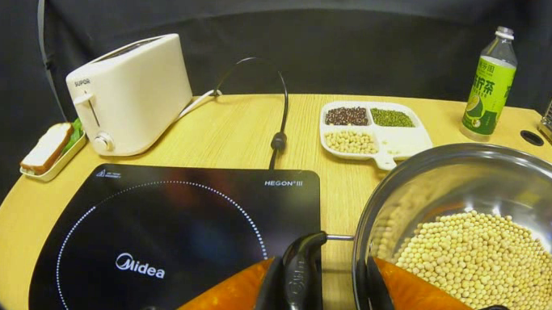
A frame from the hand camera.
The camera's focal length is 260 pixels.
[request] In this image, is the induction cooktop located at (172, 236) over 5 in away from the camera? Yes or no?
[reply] yes
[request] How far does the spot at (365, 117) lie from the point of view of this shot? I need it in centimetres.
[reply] 36.1 cm
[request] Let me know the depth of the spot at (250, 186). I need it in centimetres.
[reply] 23.6 cm
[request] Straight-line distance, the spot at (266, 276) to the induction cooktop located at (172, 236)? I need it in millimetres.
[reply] 104 mm
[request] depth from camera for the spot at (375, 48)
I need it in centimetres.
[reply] 49.3 cm
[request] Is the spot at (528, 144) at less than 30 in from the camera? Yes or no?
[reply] yes
